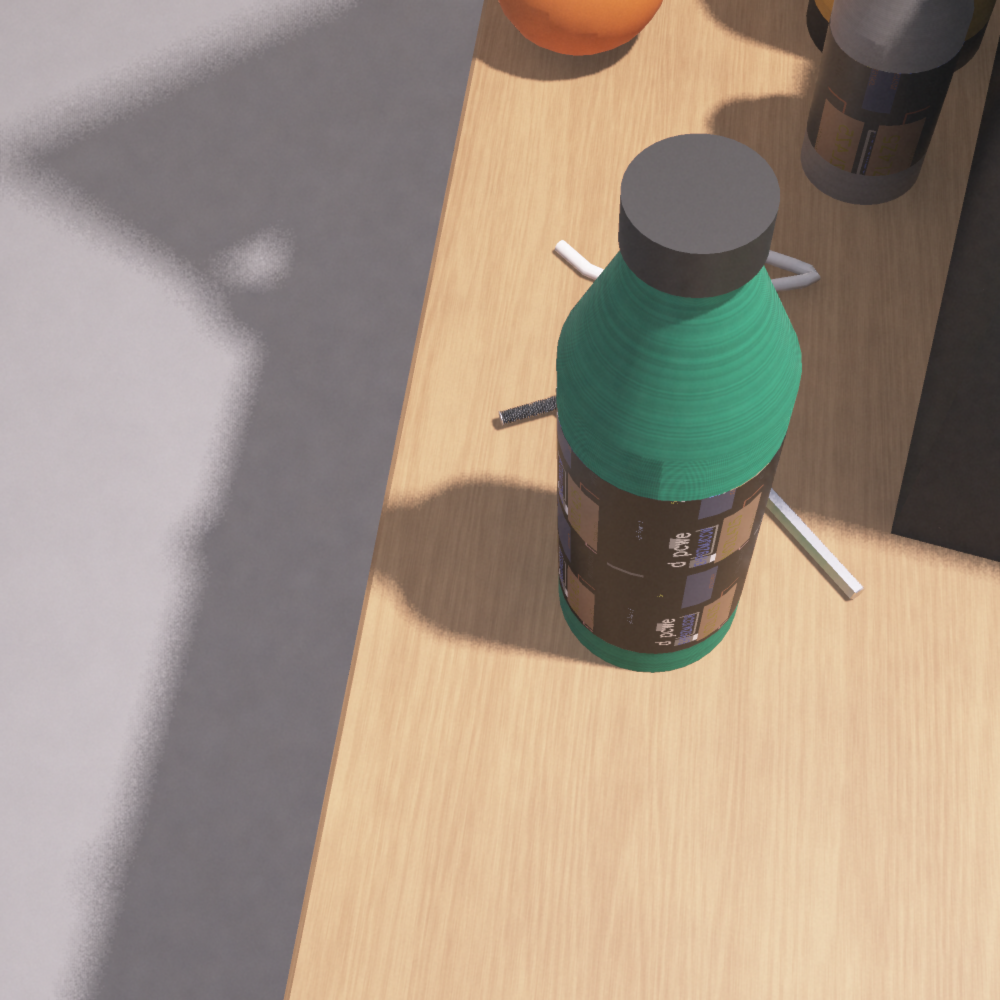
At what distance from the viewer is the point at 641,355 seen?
26.6cm

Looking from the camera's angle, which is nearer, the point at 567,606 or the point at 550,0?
the point at 567,606

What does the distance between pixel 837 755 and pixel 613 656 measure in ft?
0.228

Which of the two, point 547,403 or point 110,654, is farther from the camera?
point 110,654

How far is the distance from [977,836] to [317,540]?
0.978 metres

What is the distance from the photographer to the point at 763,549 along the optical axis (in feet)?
1.328

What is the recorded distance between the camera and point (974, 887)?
353mm

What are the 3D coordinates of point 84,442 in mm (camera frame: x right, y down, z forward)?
(-431, -60, 1353)

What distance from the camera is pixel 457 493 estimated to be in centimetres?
41.9

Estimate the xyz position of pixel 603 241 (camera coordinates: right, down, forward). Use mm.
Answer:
(37, -93, 467)

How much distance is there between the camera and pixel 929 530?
1.302ft

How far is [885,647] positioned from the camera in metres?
0.387

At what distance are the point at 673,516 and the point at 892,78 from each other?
0.201 metres

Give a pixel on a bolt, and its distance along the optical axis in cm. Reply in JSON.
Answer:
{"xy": [528, 410], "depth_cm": 42.6}

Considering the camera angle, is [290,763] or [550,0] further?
[290,763]

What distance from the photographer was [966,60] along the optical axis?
1.638 ft

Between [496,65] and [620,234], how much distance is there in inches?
11.29

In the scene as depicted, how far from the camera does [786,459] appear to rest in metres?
0.420
